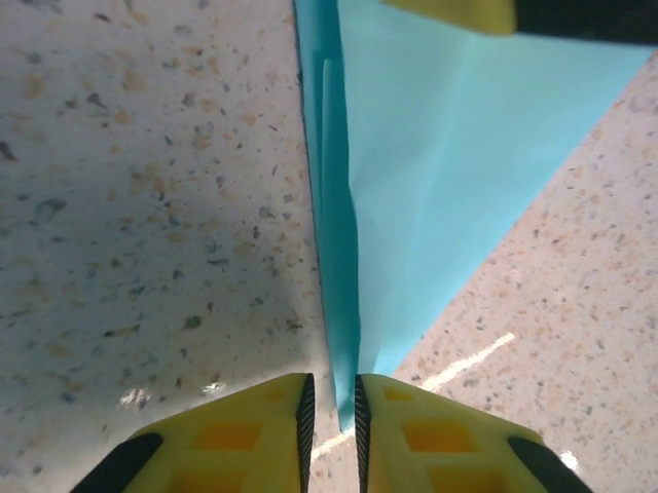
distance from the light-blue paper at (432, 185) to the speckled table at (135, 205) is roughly 0.07 m
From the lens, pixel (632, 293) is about 0.14 m away.
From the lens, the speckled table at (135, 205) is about 0.08 m away.
